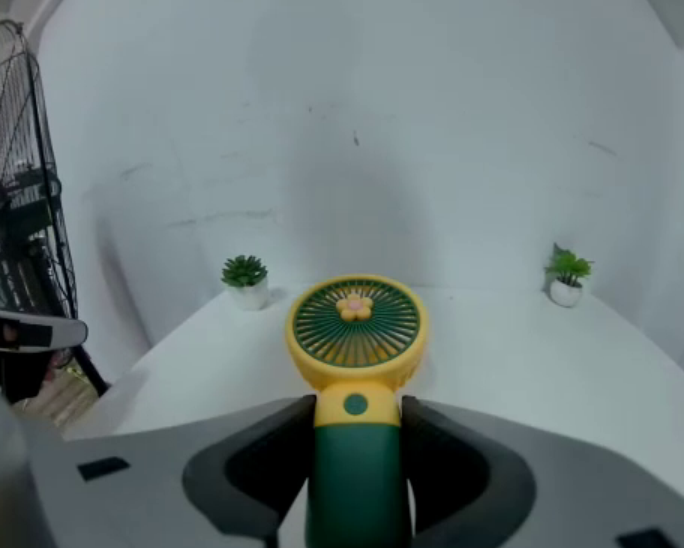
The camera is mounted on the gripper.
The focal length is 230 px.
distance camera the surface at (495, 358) 22.2 cm
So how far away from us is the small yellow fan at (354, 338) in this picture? 10.8 cm
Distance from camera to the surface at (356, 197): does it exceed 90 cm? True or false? false
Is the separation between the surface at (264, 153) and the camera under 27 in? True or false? true
